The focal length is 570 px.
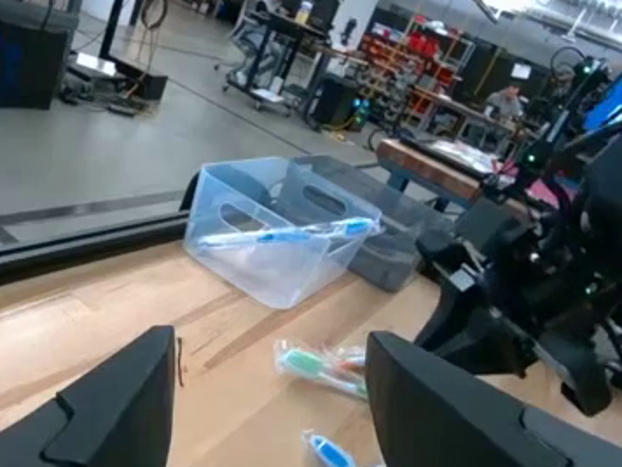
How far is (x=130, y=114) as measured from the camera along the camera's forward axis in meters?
4.141

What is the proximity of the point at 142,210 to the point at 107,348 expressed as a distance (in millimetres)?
2467

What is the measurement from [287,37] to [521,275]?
5.288 metres

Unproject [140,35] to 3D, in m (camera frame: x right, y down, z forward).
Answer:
(-1.499, -1.730, 4.872)

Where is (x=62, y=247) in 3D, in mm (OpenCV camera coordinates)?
(-193, 10, 414)

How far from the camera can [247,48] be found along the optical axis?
552.1 centimetres

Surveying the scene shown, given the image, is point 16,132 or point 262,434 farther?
point 16,132

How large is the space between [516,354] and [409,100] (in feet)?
16.369

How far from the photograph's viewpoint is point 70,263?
420 mm

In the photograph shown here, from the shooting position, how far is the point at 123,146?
345.2cm

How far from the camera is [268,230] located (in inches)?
19.38

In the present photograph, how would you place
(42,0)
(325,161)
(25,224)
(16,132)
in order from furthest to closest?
(42,0), (16,132), (25,224), (325,161)

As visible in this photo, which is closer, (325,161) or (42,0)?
(325,161)

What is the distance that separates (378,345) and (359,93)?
532.4 centimetres

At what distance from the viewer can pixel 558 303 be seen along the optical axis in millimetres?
408

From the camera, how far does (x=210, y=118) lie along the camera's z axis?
4.932 m

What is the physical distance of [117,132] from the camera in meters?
3.646

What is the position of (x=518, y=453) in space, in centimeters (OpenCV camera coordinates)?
(2.2, 2.4, 6.5)

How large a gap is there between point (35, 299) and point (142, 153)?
10.816ft

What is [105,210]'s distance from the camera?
2532 mm

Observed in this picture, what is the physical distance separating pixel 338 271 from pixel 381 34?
191.55 inches

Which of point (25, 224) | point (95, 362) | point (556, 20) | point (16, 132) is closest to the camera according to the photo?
point (95, 362)

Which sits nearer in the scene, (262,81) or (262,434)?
(262,434)
